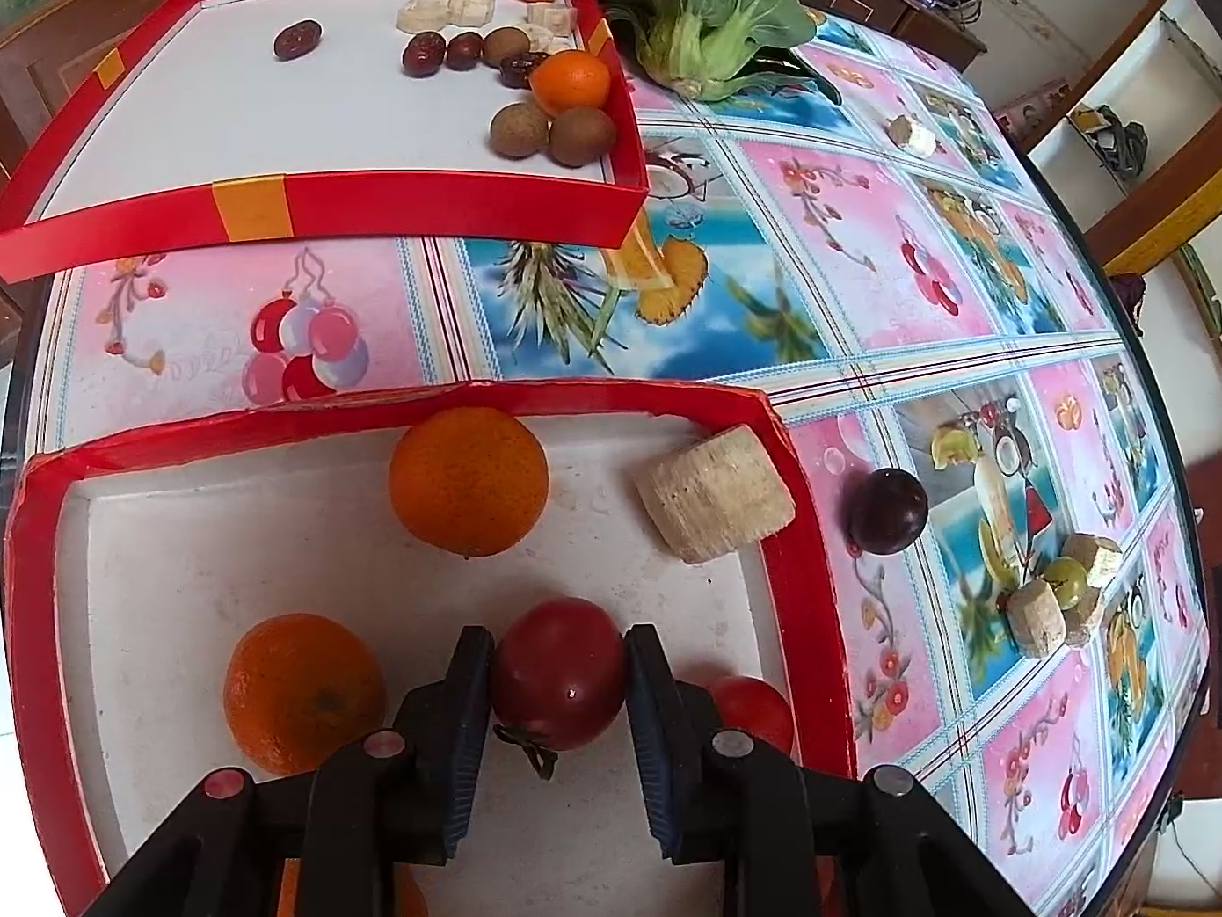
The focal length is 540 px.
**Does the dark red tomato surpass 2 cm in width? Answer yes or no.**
yes

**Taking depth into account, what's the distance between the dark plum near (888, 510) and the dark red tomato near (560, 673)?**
11.7 cm

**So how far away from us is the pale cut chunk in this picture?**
12.0 cm

